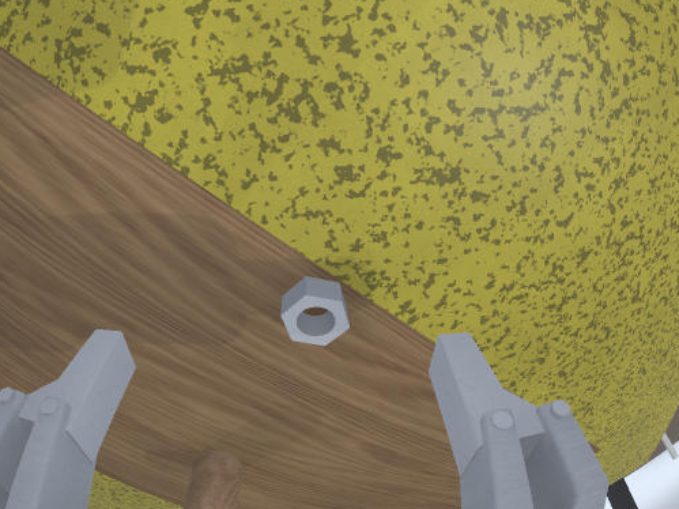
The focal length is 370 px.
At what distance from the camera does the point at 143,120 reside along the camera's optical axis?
8.7 centimetres

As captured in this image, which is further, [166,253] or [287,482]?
[287,482]

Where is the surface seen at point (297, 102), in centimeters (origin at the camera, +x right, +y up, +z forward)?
(-1.0, 3.9, 9.0)

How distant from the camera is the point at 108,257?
0.108 meters

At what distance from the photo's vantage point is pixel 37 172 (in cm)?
8.9

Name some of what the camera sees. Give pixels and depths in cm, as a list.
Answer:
- nut [315,324]: 12.2 cm
- cylinder [212,496]: 14.9 cm

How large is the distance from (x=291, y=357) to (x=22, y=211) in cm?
11.4

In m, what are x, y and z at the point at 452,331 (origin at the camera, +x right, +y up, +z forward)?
(0.043, -0.029, 0.136)

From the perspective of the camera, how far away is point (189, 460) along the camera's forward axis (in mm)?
178

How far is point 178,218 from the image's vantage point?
103 mm

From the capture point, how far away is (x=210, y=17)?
0.248 ft

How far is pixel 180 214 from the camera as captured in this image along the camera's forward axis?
0.337 feet

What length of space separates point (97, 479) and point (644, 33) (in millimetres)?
395

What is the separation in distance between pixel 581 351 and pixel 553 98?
0.417 feet

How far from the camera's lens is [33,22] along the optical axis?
2.59 inches

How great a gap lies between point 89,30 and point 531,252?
0.156m
